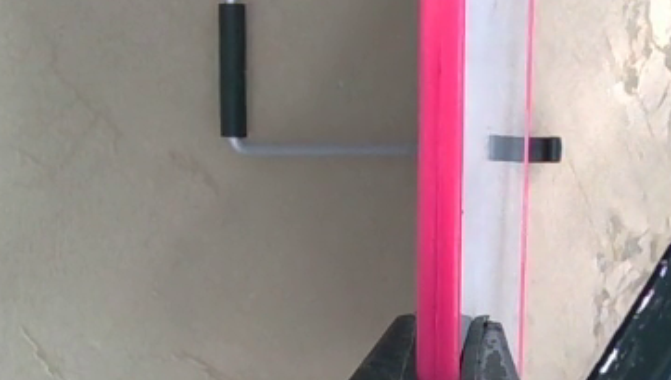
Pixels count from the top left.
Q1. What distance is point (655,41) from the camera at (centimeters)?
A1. 45.9 cm or so.

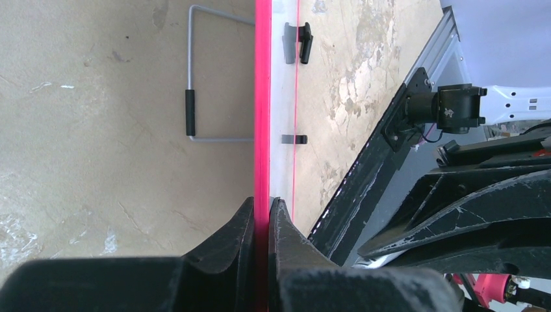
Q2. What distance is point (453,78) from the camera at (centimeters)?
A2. 73.6 cm or so.

